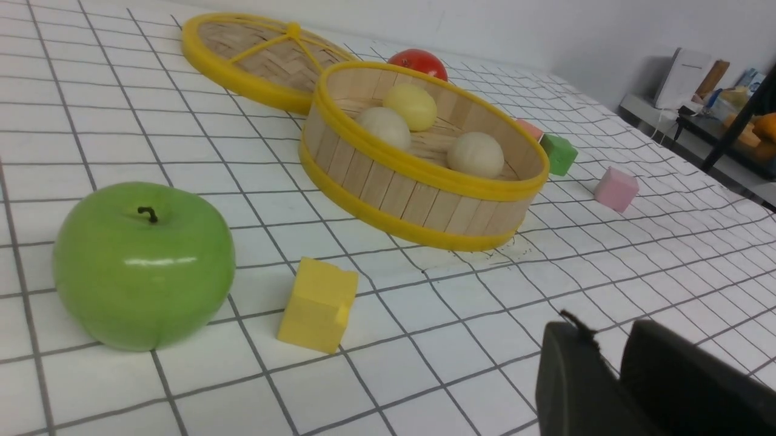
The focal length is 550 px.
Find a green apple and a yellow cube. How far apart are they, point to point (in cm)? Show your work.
Green apple: pixel (143, 246), depth ≈ 23.5 cm
Yellow cube: pixel (313, 323), depth ≈ 29.7 cm
Offset in the image plane ≈ 7.7 cm
Depth offset = 29.7 − 23.5 = 6.2 cm
Straight-line distance = √(offset in the image plane² + depth offset²) = √(7.7² + 6.2²) = 9.9 cm
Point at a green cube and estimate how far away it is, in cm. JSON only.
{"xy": [559, 149], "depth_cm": 63.4}
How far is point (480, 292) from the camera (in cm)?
40.6
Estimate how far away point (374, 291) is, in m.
0.367
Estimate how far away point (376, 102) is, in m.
0.558
